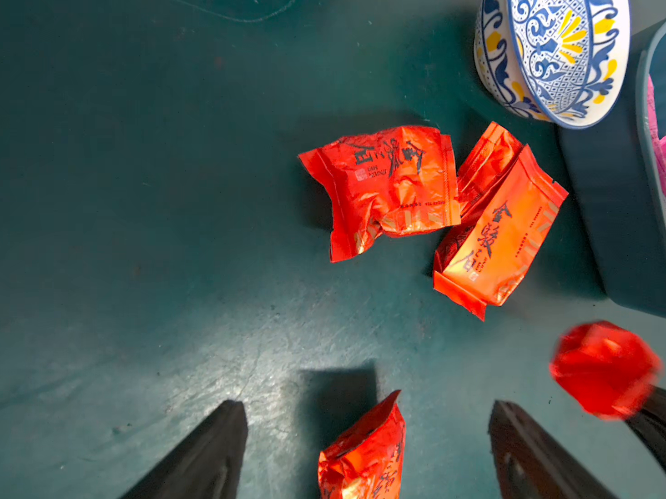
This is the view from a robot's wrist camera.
The gripper should point straight at the red tea bag at pixel <387, 173>. How far must it move in each in-plane direction? Answer: 0.008 m right / 0.051 m up.
to get to the blue-and-yellow patterned bowl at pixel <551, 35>, which way does the gripper go and how far on each axis Answer: 0.129 m right / 0.118 m up / 0.197 m forward.
how far to the orange sachet at pixel <484, 255> from the fingertips Answer: 0.128 m.
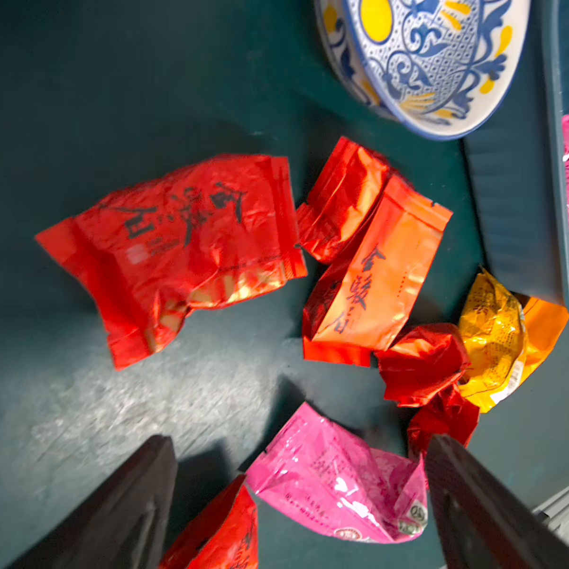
The gripper should point straight at the blue-and-yellow patterned bowl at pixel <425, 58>. How far must it move in each in-plane direction? Answer: 0.067 m right / 0.110 m up.
to get to the orange sachet at pixel <359, 307>, which way does the gripper go and how far on each axis Answer: 0.029 m right / 0.001 m up / 0.079 m forward.
how far to the pink sachet at pixel <346, 489> from the fingertips Answer: 0.102 m.
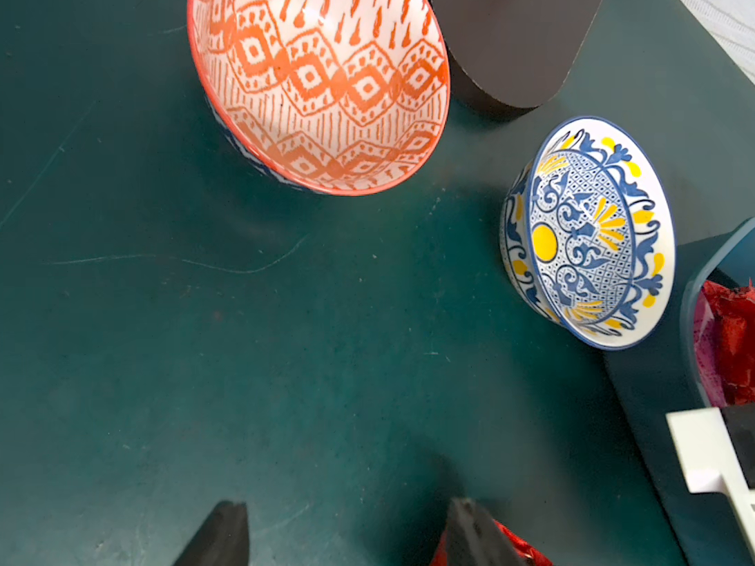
The gripper should point straight at the red patterned bowl at pixel <318, 47>. How far must it move in each in-plane direction? Answer: 0.017 m left / 0.077 m up.
how far to the blue-and-yellow patterned bowl at pixel <585, 217> from the fingertips Answer: 0.249 m.
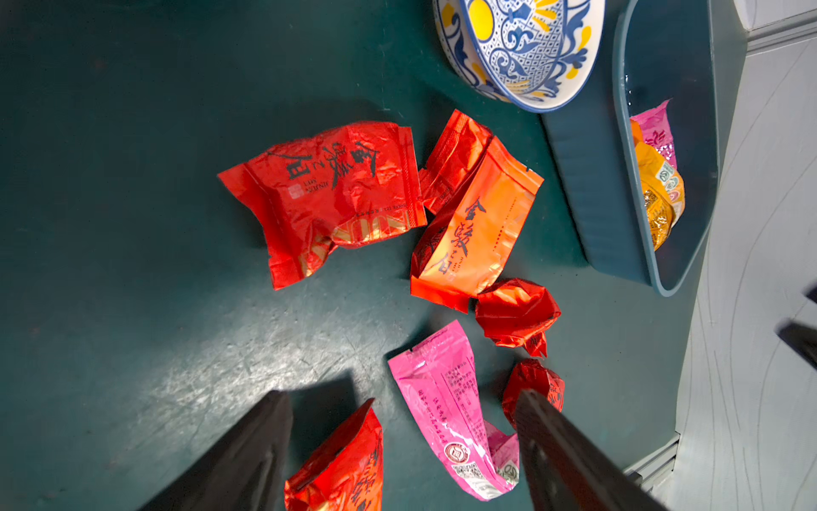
The gripper should point straight at the pink sachet at pixel <653, 121>. How far must it move in each in-plane direction? Answer: 0.214 m right / 0.069 m up.
how far to the blue-and-yellow patterned bowl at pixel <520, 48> from the fingertips Answer: 0.214 m.
